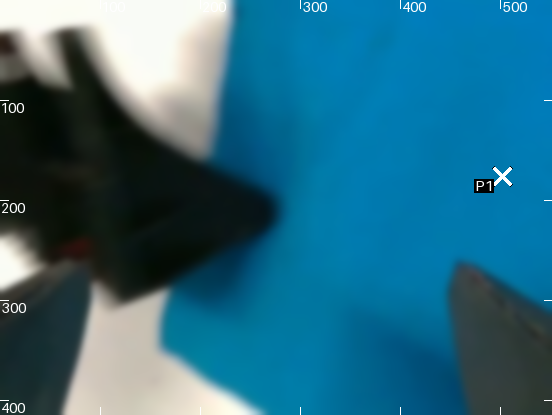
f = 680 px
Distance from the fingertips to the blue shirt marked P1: 13.3 cm.
